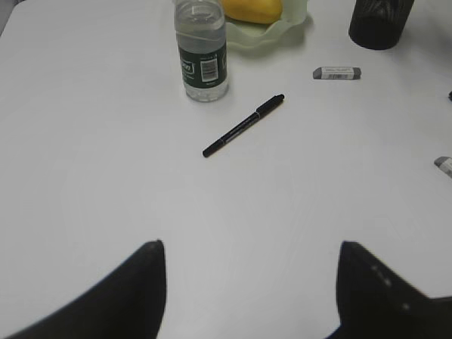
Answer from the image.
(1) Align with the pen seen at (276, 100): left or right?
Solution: I'm going with right.
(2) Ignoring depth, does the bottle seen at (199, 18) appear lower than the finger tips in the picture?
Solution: No.
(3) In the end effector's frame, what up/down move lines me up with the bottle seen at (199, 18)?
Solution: It's 8 cm up in the gripper's frame.
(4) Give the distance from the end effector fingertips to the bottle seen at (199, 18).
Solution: Distance is 36 cm.
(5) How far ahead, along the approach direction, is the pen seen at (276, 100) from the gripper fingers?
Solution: 39 cm more.
